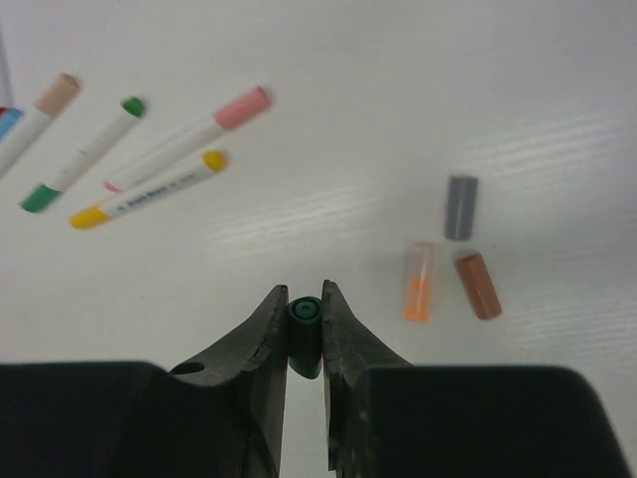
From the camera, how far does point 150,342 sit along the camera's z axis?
0.261 metres

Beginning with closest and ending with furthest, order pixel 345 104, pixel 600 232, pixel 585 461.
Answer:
pixel 585 461
pixel 600 232
pixel 345 104

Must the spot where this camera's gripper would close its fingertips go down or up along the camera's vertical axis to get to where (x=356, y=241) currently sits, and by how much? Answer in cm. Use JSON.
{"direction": "up", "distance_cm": 1.9}

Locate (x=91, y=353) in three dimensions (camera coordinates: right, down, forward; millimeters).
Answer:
(-164, 80, 279)

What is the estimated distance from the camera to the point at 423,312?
20.0 cm

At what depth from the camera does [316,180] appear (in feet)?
0.704

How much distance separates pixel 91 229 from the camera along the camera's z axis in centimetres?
26.8

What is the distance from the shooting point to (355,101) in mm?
204

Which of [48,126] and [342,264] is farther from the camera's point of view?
[48,126]

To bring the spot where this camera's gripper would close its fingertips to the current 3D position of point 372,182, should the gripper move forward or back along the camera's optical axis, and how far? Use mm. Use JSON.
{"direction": "forward", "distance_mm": 56}

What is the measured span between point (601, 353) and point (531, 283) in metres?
0.043

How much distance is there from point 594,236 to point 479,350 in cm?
7.5

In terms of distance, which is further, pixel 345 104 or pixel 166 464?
pixel 345 104

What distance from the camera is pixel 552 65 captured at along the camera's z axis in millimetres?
175

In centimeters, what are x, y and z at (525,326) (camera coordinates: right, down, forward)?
(9.9, 4.1, 18.8)

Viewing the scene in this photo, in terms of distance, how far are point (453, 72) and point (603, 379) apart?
6.31 inches

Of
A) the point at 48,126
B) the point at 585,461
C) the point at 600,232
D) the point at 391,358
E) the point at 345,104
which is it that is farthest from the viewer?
the point at 48,126

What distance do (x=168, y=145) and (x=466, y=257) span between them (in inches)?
7.08

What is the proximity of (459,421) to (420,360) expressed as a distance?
0.607 ft

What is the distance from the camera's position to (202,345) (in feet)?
0.814

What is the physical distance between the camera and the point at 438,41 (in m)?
0.189

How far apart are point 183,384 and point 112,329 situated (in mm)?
267

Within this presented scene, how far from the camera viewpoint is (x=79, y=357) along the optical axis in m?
0.283

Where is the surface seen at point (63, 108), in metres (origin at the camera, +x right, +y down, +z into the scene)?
(-0.175, -0.091, 0.265)

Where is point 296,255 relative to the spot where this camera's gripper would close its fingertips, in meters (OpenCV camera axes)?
(-0.008, -0.012, 0.073)

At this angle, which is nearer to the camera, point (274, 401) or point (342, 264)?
point (274, 401)

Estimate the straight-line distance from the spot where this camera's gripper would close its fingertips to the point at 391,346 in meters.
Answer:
0.083
